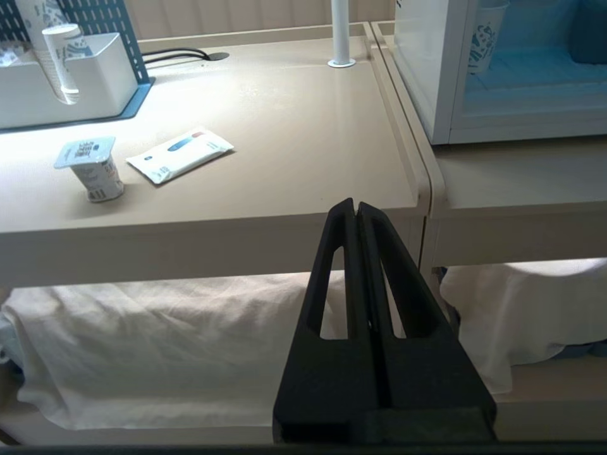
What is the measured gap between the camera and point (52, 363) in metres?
0.846

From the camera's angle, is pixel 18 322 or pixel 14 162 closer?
pixel 14 162

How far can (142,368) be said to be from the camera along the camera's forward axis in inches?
32.97

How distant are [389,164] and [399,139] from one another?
4.5 cm

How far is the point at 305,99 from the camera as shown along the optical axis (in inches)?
28.04

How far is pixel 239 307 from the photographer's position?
780 mm

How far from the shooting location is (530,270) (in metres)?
0.699

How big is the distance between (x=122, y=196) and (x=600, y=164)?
0.597 metres

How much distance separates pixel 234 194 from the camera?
20.11 inches

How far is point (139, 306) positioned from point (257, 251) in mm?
422

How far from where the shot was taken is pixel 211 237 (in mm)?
492

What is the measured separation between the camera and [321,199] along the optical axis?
486 millimetres

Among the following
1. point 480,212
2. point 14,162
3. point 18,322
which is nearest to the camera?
point 480,212

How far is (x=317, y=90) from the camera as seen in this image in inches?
29.02

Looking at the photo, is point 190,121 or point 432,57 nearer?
point 432,57

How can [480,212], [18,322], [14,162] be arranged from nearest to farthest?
1. [480,212]
2. [14,162]
3. [18,322]

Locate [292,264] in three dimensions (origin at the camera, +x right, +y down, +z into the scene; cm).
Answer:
(-1.3, 4.7, 52.1)

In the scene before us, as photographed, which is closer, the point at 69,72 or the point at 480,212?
the point at 480,212

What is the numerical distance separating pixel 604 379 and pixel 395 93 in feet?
2.283

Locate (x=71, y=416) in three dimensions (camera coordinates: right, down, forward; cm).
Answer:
(-46.6, 38.0, 83.6)

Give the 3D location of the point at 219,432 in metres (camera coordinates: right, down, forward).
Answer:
(-0.171, 0.418, 0.837)

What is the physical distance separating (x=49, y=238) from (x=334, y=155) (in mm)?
367

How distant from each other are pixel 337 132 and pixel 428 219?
0.214 meters
